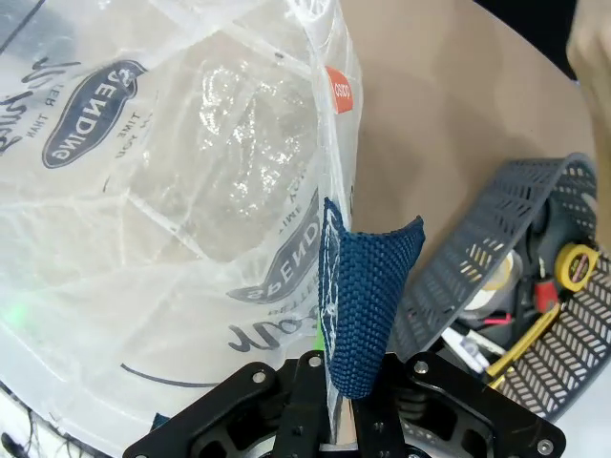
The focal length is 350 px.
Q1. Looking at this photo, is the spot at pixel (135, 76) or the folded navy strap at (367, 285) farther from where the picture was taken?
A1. The spot at pixel (135, 76)

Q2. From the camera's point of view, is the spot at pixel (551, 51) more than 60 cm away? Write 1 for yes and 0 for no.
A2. 0

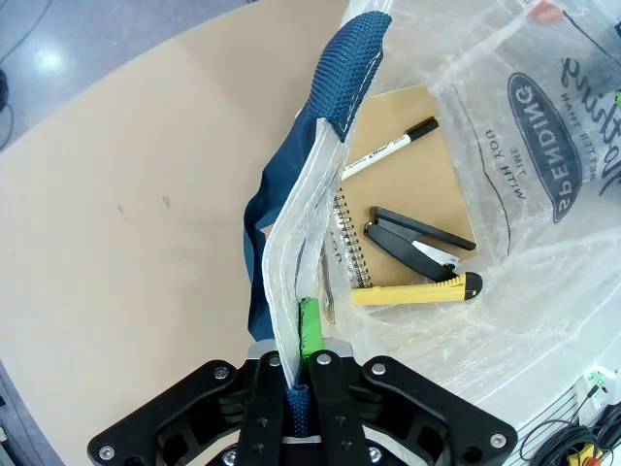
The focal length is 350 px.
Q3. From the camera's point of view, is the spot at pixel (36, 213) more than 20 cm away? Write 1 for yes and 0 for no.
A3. 1

